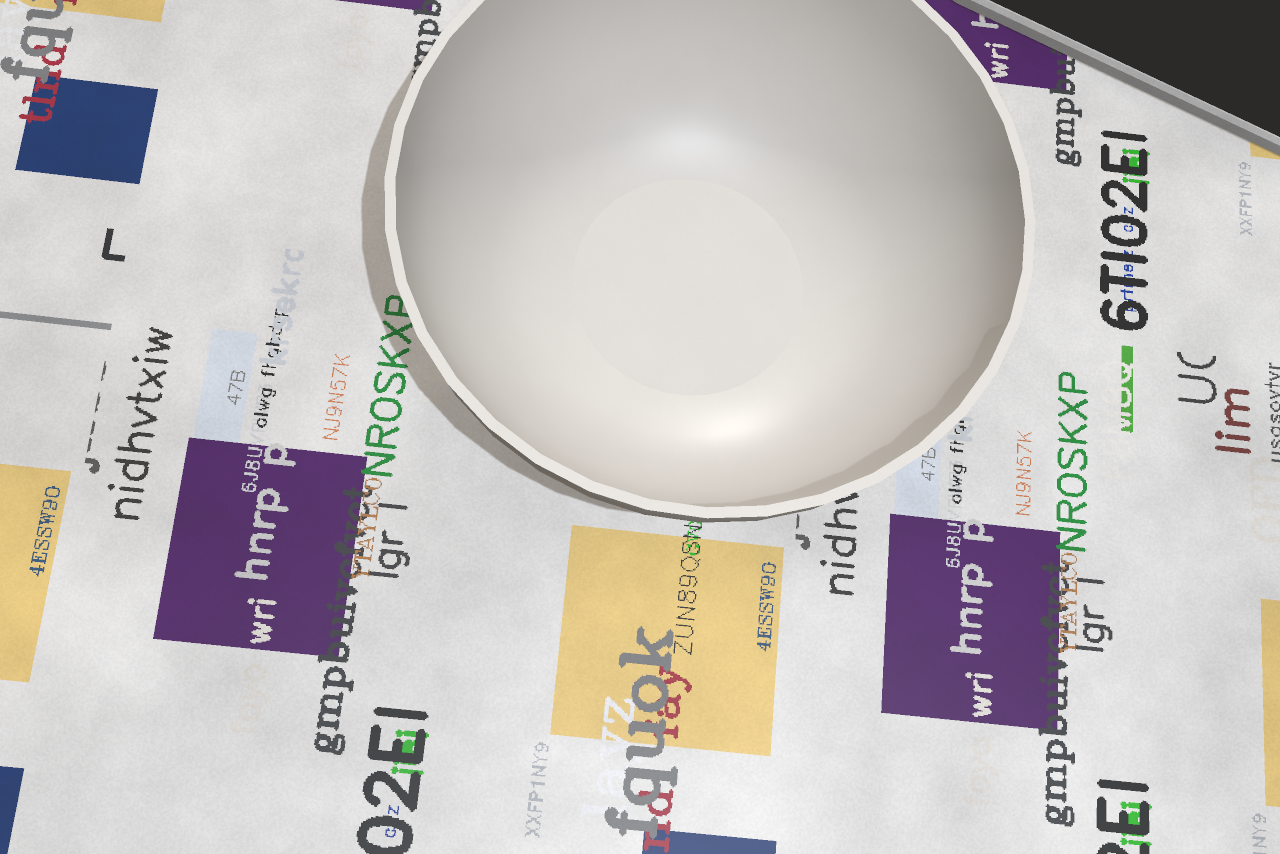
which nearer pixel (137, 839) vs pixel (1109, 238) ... pixel (137, 839)
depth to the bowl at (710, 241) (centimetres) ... 52.1
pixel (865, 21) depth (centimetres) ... 49.4
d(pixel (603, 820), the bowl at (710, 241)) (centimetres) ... 18.5
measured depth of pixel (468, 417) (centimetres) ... 50.1
